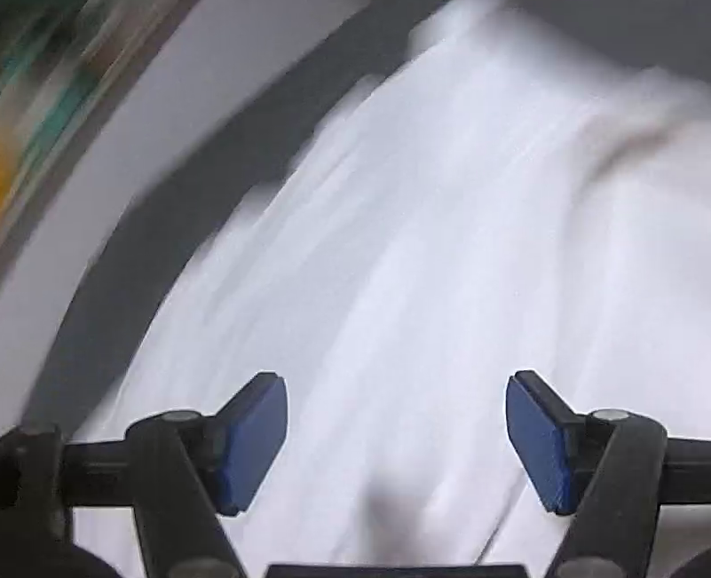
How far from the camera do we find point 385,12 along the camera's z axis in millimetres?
572

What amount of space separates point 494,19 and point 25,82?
1035 millimetres

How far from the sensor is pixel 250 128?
0.692 m

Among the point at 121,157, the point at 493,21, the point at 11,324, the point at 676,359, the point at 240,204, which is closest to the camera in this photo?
the point at 676,359

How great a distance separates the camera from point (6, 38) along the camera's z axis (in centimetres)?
129.4

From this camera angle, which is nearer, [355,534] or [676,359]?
[676,359]

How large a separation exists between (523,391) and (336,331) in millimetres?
216

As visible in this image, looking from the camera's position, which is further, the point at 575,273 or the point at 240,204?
the point at 240,204

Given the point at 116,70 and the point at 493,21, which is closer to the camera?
the point at 493,21

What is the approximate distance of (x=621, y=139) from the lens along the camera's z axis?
0.237 meters

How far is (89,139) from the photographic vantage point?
939mm

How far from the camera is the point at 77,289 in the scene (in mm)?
890

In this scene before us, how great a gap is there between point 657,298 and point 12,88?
122.2 centimetres

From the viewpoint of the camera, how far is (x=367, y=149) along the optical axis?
424 millimetres

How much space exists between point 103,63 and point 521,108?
47.20 inches

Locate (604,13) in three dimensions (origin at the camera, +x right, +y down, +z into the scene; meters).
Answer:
(0.124, -0.138, 0.295)

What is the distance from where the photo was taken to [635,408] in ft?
0.580

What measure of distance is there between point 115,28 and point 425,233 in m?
1.274

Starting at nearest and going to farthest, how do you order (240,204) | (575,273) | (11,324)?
(575,273)
(240,204)
(11,324)

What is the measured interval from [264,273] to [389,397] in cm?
19.1

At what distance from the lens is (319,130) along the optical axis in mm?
515

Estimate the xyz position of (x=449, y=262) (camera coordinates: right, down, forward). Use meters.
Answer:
(0.041, -0.011, 0.286)

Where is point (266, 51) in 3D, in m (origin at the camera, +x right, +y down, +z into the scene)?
(-0.181, -0.468, 1.242)
